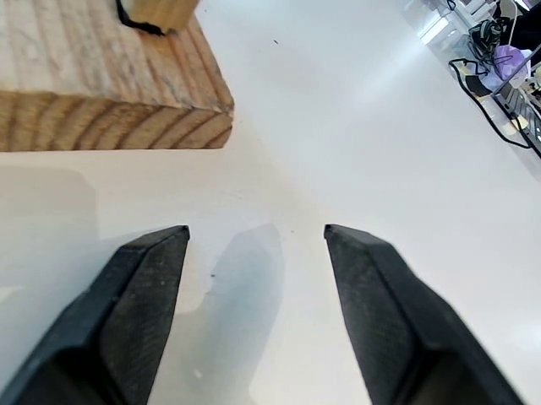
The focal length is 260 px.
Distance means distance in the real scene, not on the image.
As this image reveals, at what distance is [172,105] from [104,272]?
0.208 ft

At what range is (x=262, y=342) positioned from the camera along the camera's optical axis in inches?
4.07

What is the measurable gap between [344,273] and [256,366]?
0.050 meters

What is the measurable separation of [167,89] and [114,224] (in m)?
0.054

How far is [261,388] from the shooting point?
0.097 m

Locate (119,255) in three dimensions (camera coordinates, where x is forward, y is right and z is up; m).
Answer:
(0.068, -0.039, -0.010)

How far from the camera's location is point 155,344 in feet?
0.242

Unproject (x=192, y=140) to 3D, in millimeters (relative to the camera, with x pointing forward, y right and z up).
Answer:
(118, -34, 35)

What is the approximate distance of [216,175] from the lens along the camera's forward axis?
0.408ft

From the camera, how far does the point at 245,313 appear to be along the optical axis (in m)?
0.105

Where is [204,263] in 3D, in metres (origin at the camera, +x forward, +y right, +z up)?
(0.105, -0.026, -0.019)

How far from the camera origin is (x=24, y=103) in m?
0.072

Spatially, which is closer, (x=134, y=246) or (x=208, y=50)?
(x=134, y=246)

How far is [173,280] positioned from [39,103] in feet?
0.215

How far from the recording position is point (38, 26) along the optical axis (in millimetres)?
78

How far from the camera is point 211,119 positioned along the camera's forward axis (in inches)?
4.35

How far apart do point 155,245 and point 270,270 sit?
5.8 cm

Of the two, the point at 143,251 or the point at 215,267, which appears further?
the point at 215,267

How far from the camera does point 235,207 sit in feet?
0.402

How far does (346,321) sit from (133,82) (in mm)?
109
